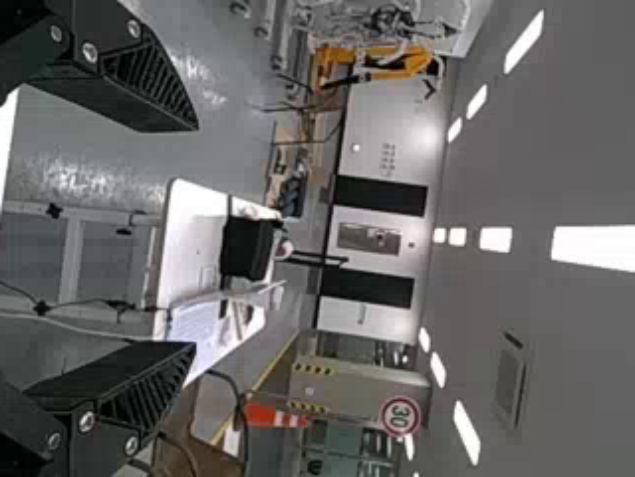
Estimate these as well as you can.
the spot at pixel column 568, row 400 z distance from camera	2.9 m.
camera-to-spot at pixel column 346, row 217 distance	10.6 m.
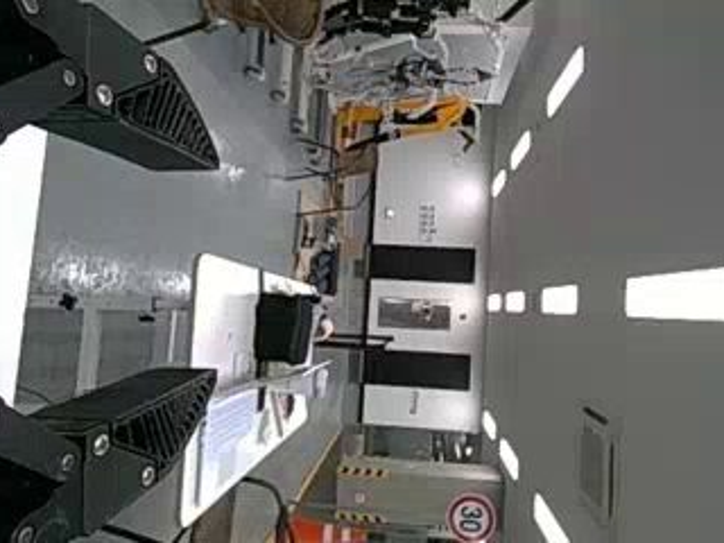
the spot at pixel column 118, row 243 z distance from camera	2.0 m.
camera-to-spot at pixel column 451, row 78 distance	3.8 m.
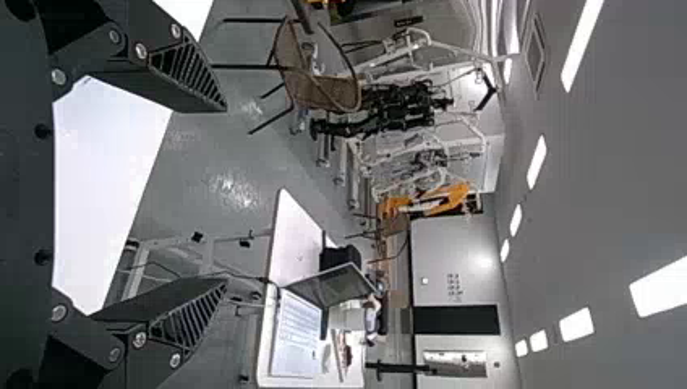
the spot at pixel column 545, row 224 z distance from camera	5.5 m.
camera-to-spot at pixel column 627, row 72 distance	2.7 m.
